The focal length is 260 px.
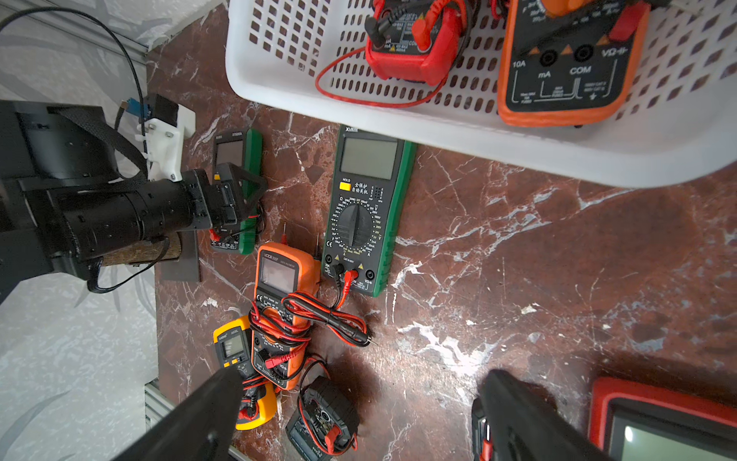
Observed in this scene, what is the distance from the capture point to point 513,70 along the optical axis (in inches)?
7.39

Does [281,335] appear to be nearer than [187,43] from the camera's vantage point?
Yes

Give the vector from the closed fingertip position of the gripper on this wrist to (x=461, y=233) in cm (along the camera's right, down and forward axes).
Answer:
(9.9, -4.9, 15.7)

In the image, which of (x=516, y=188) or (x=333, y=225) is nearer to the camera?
(x=516, y=188)

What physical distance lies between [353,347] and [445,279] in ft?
0.468

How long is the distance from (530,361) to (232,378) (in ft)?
0.807

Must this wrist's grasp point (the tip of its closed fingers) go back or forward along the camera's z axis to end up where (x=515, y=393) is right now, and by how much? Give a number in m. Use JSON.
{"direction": "back", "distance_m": 0.017}

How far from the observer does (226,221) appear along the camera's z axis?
1.052 ft

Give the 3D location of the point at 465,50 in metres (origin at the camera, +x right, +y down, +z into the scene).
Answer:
(0.097, -0.154, 0.236)

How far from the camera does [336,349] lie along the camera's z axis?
335mm

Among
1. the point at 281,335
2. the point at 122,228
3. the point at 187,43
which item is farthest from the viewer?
the point at 187,43

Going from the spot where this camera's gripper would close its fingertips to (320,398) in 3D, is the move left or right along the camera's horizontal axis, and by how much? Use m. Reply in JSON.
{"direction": "left", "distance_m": 0.043}

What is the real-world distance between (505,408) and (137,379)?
2.737 ft

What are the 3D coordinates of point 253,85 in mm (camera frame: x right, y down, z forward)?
(-96, -125, 237)

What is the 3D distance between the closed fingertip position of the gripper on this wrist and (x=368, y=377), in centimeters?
24.5

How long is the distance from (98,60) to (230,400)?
2.533 feet

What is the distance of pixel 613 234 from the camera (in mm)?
197

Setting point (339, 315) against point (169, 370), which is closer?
point (339, 315)

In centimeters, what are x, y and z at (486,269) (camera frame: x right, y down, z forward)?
(11.9, 3.3, 24.2)

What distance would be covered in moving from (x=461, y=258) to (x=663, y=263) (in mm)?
136

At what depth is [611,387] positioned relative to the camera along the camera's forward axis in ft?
0.610

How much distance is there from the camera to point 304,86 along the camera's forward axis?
0.301 metres

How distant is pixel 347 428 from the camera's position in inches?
10.82

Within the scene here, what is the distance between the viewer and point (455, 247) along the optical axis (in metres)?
0.255

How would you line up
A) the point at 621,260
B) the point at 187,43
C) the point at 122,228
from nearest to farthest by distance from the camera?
the point at 621,260 → the point at 122,228 → the point at 187,43

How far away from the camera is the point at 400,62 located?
0.690 feet

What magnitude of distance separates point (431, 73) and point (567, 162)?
0.419ft
